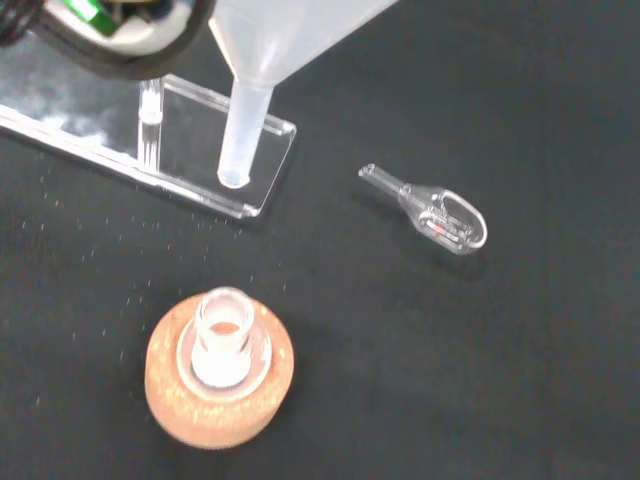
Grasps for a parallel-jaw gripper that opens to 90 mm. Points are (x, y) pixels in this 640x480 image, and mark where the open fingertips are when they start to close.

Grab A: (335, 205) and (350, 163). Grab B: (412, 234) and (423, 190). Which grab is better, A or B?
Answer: B

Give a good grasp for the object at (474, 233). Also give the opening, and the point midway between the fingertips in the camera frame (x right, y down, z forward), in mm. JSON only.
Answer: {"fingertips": [[409, 245], [428, 182]], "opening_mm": 69, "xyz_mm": [73, -22, 464]}

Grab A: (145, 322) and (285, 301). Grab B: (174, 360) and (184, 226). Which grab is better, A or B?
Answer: A

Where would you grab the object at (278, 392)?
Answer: [[137, 360], [304, 353]]

